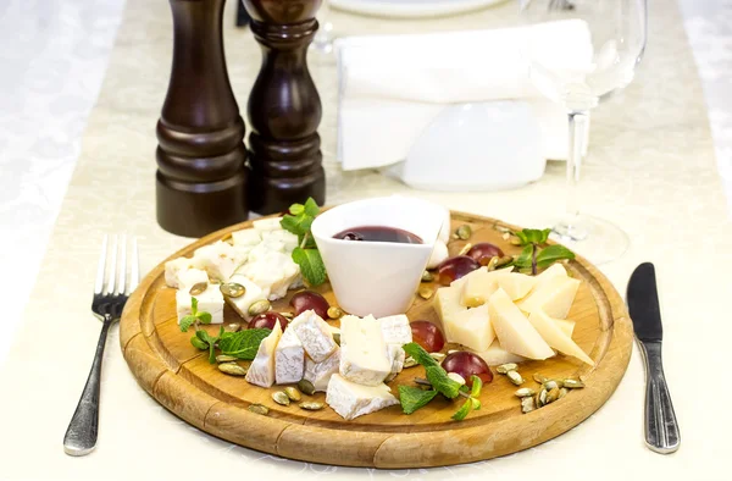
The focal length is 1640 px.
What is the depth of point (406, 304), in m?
0.888
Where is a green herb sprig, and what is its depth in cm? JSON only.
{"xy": [305, 241], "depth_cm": 92.6}
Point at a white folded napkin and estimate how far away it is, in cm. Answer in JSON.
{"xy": [443, 81], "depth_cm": 104.2}
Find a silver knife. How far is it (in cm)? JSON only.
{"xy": [652, 355], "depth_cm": 85.8}
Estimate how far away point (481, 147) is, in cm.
105.7
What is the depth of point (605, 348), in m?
0.852
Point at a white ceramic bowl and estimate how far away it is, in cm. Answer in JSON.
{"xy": [377, 260], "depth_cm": 86.1}
